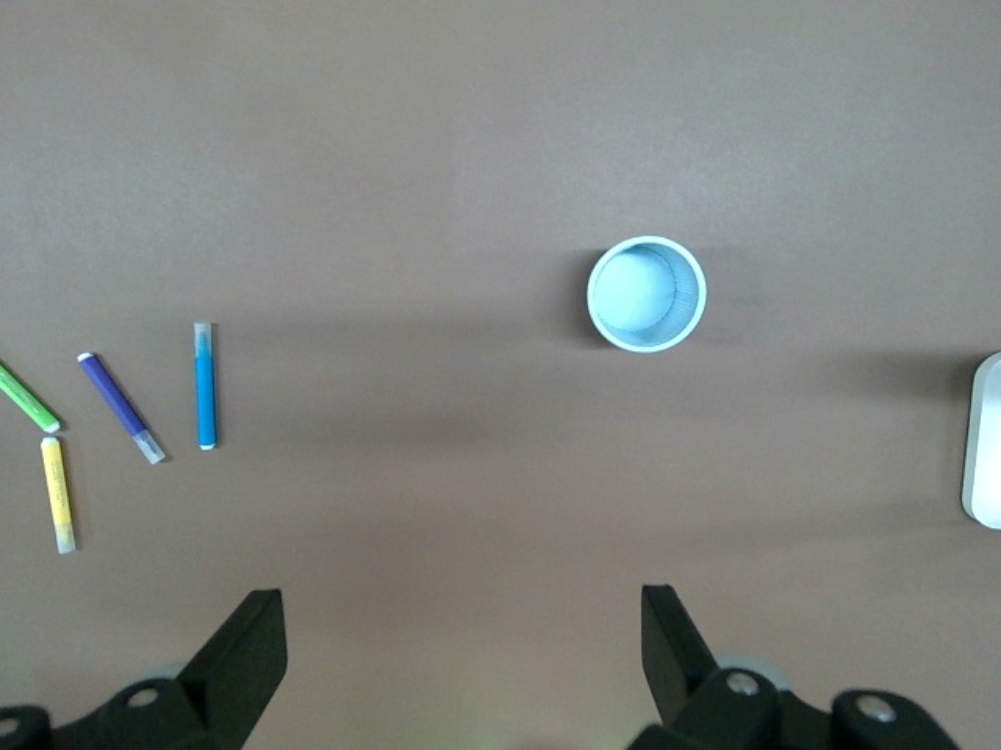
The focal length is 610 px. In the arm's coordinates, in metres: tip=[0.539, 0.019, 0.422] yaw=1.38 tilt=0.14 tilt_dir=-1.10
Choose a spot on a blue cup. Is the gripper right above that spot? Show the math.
Blue cup: pixel (648, 296)
Going straight down, the gripper lands at: (538, 350)
Gap right in the image ≈ 0.101 m
Gap up in the image ≈ 0.051 m
Image right, in the arm's axes = (cos(yaw), sin(yaw)) = (cos(1.38), sin(1.38)) = (0.190, 0.982)
Image up, in the arm's axes = (-sin(yaw), cos(yaw)) = (-0.982, 0.190)
Move = gap right × image right + gap up × image up = 0.101 × (0.190, 0.982) + 0.051 × (-0.982, 0.190) = (-0.031, 0.109) m
Goal = tip + move = (0.539, 0.019) + (-0.031, 0.109) = (0.508, 0.128) m
Length of the move = √((-0.031)² + 0.109²) = 0.113 m
Lined up (within 0.02 m)? 0.113 ≥ 0.02, so no
